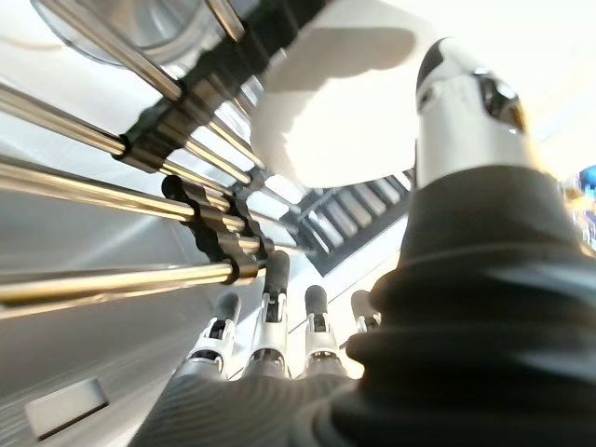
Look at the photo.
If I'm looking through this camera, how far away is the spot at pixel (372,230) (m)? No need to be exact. In camera coordinates, the spot at pixel (372,230) has a depth of 0.29 m.
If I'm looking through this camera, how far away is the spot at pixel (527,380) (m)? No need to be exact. In camera coordinates, the spot at pixel (527,380) has a depth of 0.04 m.
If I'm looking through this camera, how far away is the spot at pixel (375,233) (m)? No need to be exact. In camera coordinates, the spot at pixel (375,233) has a depth of 0.29 m.
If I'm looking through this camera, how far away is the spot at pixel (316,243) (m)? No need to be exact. In camera coordinates, the spot at pixel (316,243) has a depth of 0.31 m.
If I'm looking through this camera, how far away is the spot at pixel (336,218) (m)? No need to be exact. In camera coordinates, the spot at pixel (336,218) has a depth of 0.30 m.
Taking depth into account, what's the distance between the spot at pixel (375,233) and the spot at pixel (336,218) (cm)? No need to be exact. Taking depth into account, the spot at pixel (375,233) and the spot at pixel (336,218) are 4 cm apart.
